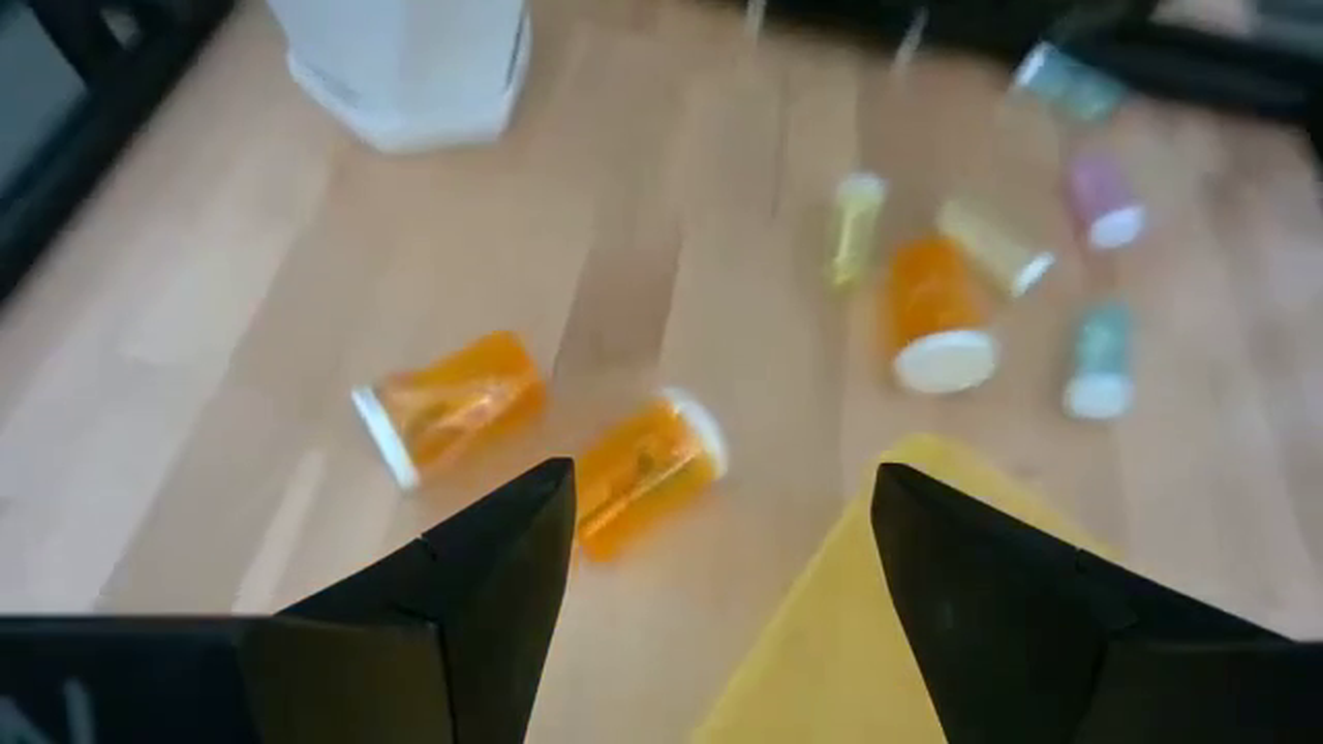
Question: How wide is the white cap at x=943, y=364 where the fingers would close on it?
Answer: Approximately 4.6 centimetres.

